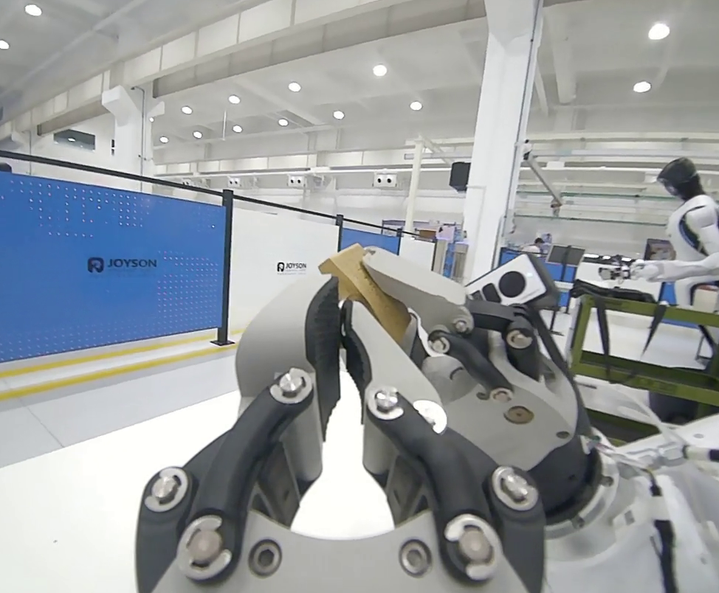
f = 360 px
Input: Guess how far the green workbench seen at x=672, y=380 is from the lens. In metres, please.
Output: I'd say 1.58 m.
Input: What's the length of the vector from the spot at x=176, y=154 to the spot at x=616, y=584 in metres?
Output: It's about 10.25 m.
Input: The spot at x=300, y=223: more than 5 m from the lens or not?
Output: No
